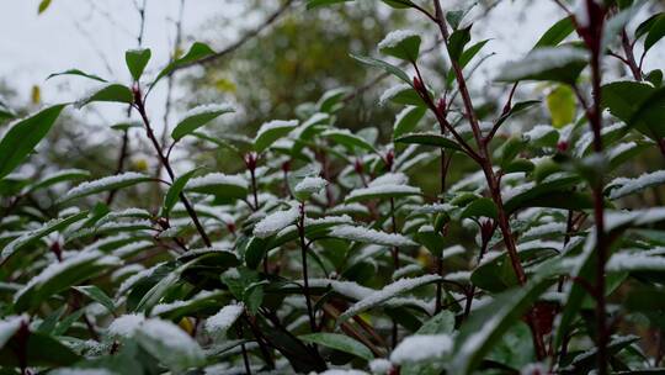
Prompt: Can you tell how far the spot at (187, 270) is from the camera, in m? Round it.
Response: 0.75m

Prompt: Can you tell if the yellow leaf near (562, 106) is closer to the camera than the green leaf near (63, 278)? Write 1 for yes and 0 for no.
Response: 0

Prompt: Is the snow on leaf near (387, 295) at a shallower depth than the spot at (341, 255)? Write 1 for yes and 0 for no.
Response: 1

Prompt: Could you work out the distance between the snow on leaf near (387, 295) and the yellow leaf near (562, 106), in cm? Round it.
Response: 59cm

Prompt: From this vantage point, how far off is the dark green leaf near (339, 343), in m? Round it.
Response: 0.64m

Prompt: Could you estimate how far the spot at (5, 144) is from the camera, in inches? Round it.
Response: 29in

